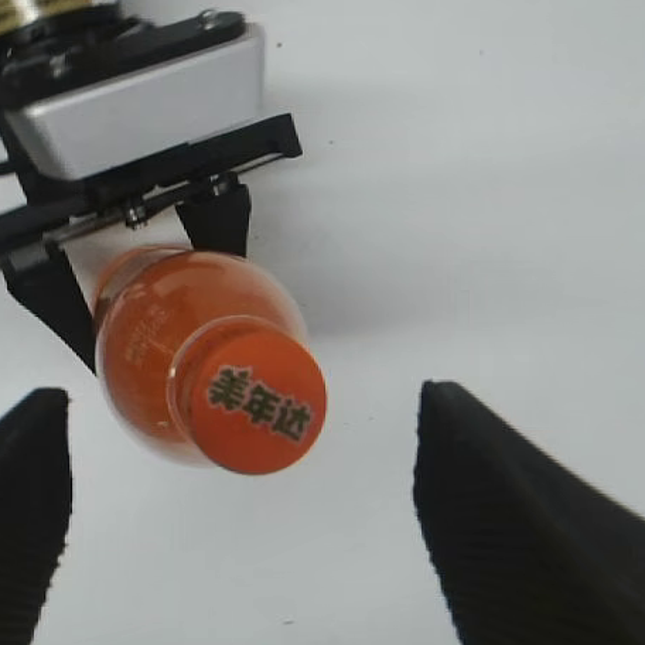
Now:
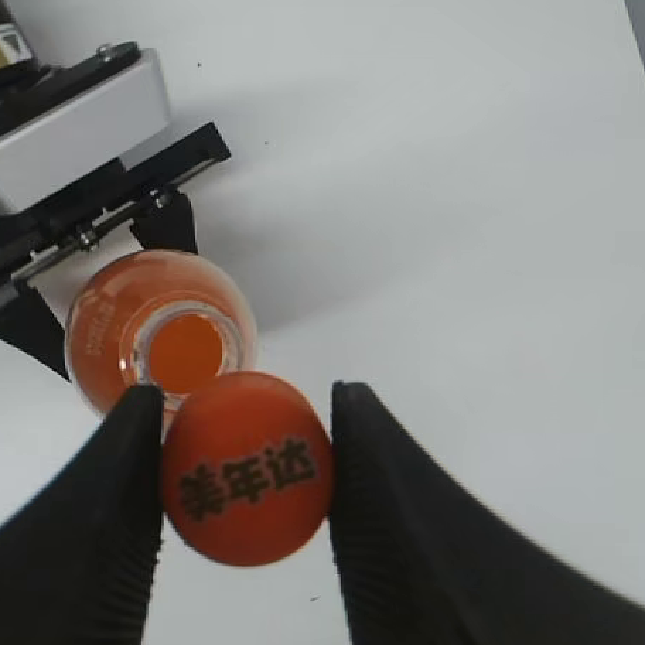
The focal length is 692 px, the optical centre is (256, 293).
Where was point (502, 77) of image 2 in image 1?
[595, 126]
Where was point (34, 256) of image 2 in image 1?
[72, 220]
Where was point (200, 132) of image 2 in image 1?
[273, 122]
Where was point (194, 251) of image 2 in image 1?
[245, 252]
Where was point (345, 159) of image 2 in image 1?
[413, 178]
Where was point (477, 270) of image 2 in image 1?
[523, 324]
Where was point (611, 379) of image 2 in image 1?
[634, 465]
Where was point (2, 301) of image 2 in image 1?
[28, 262]
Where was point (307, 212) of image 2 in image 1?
[361, 226]
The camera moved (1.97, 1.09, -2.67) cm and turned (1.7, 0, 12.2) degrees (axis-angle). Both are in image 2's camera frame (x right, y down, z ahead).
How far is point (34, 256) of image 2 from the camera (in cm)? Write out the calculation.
In image 1: (72, 220)
Lens distortion: small
With the camera's turn undone = (72, 220) rotated by (-1.7, 0, -12.2) degrees = (63, 281)
Disparity in x = 63 - 34 = 29 px
Pixels from centre = 63 - 256 = -193 px
Depth = (focal length · move right - pixels from centre · move ahead) / disparity = (692 · 1.97 - (-193) · (-2.67)) / 29 = (1363.24 - 515.31) / 29 = 847.93 / 29 = 29.2 cm
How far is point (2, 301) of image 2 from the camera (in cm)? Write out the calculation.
In image 1: (28, 262)
Lens distortion: small
With the camera's turn undone = (28, 262) rotated by (-1.7, 0, -12.2) degrees = (29, 331)
Disparity in y = 331 - 301 = 30 px
Pixels from centre = 331 - 293 = 38 px
Depth = (focal length · move down - pixels from centre · move ahead) / disparity = (692 · 1.09 - 38 · (-2.67)) / 30 = (754.28 - (-101.46)) / 30 = 855.74 / 30 = 28.5 cm
